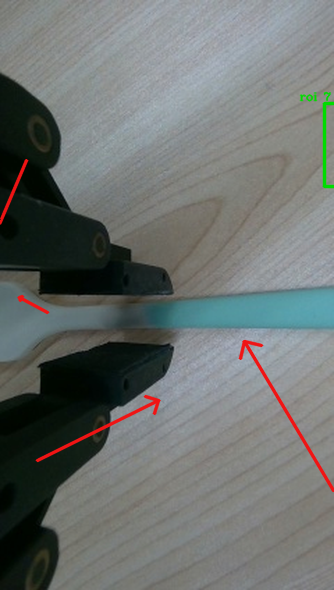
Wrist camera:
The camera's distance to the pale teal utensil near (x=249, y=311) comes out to 11cm.
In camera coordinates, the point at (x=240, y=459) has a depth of 11cm.
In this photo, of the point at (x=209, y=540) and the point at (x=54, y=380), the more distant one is the point at (x=209, y=540).
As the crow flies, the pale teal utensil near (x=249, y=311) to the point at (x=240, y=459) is 6cm.
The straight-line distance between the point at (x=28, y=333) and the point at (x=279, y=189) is 10cm.
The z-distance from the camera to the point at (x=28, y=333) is 10cm.
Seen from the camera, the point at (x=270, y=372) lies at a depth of 11cm.
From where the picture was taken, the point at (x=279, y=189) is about 11cm away.
